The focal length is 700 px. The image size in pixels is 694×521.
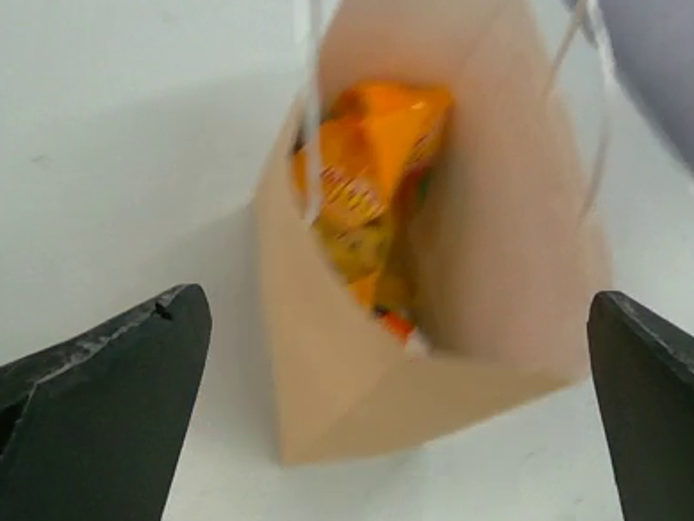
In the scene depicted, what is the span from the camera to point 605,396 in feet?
0.44

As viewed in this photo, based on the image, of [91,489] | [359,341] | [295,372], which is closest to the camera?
[91,489]

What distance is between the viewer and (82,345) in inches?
4.46

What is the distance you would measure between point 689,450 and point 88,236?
50.4 centimetres

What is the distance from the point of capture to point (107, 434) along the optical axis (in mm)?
110

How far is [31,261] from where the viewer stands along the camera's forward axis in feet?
1.70

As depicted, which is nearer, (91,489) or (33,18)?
(91,489)

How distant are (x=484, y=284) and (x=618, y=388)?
313 millimetres

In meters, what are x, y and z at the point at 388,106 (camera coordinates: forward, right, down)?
(0.396, 0.024, -0.088)

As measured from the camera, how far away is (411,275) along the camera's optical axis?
21.45 inches

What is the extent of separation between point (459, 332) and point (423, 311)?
61 mm

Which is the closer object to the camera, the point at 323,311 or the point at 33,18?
the point at 323,311

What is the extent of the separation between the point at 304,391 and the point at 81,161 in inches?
10.56

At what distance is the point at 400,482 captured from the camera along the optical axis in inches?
20.77

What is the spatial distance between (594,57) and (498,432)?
45.4cm

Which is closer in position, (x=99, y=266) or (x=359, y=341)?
(x=359, y=341)

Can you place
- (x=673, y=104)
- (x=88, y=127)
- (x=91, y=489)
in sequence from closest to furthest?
(x=91, y=489) → (x=88, y=127) → (x=673, y=104)

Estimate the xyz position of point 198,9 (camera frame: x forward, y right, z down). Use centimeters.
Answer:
(64.0, -13.3, -22.8)

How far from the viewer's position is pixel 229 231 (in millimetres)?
566

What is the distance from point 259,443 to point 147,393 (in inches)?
15.84

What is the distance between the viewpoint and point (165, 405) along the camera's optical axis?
0.433 feet

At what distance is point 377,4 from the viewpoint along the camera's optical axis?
1.172ft

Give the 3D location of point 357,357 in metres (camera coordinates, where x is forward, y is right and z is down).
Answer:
(0.318, 0.006, 0.043)
